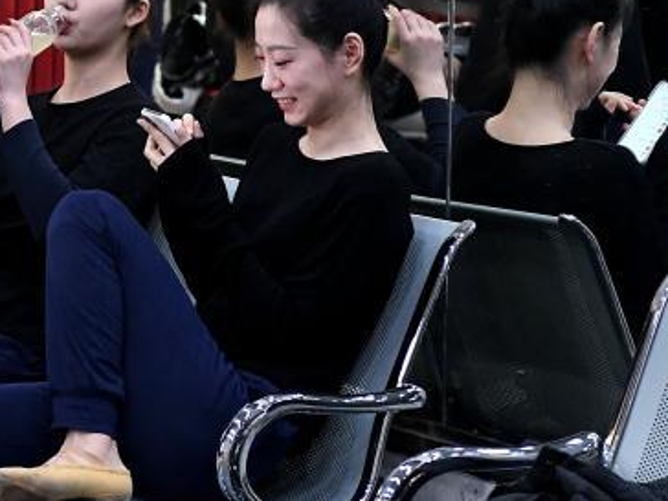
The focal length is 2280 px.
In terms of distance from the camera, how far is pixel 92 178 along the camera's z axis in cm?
380

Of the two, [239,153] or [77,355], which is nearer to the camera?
[77,355]

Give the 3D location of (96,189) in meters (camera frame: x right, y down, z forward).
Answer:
(-0.39, -0.10, 3.68)

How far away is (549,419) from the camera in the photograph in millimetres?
3979

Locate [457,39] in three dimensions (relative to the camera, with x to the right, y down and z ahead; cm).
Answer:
(23, -40, 429)

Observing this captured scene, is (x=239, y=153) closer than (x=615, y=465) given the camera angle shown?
No

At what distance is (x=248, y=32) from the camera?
14.7 ft

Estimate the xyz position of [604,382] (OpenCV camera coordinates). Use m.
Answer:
(0.45, 0.22, 3.83)

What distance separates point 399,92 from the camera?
451 centimetres

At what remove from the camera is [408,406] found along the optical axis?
3.49 m

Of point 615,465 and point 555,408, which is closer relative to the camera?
point 615,465

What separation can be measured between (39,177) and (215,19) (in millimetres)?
1062

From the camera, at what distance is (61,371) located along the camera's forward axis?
3.44m

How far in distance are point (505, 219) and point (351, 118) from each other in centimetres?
37

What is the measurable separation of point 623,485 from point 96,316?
0.93 m

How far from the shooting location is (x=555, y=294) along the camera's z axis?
151 inches

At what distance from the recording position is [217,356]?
351 centimetres

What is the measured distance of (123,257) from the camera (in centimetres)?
349

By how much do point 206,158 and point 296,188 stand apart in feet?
0.52

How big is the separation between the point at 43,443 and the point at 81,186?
51 cm

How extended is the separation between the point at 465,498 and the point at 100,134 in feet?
2.97
